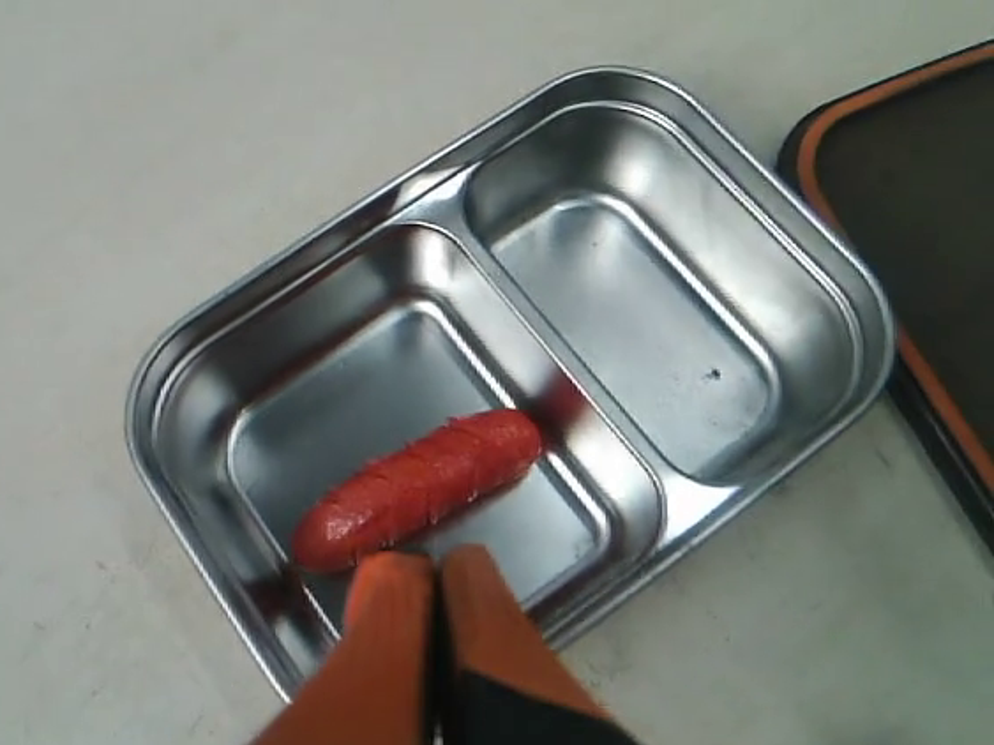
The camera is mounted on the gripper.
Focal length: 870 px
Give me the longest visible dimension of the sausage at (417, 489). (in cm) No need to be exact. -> 10 cm
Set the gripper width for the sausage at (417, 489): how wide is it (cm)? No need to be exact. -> 3 cm
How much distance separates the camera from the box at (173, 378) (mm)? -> 279 mm
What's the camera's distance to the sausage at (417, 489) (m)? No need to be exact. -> 0.30 m
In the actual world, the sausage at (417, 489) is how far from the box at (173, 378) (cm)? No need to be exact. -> 9 cm
